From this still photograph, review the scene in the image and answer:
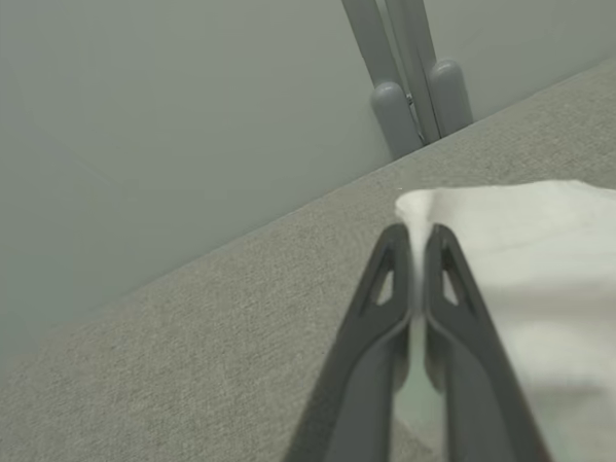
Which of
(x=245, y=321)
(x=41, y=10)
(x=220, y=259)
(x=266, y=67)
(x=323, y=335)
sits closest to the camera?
(x=323, y=335)

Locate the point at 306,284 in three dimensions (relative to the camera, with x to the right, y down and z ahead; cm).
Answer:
(0.0, 2.6, 25.0)

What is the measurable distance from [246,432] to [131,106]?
0.400 m

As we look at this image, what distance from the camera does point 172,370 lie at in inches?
9.78

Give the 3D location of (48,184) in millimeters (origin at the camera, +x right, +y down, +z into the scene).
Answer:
(-259, -48, 558)

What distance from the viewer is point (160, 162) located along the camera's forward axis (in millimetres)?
569

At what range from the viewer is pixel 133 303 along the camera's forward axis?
0.310 m

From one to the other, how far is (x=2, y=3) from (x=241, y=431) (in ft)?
1.354

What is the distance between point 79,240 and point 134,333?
0.368 meters

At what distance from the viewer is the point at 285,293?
0.253 metres

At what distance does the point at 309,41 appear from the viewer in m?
0.513

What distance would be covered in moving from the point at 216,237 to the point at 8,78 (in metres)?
0.266

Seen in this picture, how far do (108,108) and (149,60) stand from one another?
0.064 m

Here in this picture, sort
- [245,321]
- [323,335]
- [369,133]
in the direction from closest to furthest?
[323,335] → [245,321] → [369,133]

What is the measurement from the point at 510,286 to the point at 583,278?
0.023m

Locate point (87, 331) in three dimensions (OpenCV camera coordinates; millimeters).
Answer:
(-120, 56, 306)

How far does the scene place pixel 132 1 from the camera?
18.06 inches

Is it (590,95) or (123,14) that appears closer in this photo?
(590,95)

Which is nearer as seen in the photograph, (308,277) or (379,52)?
(308,277)

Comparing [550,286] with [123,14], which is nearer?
[550,286]

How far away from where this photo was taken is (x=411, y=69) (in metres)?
0.554

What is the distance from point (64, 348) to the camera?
30.4 centimetres

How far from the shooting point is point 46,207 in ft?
1.889
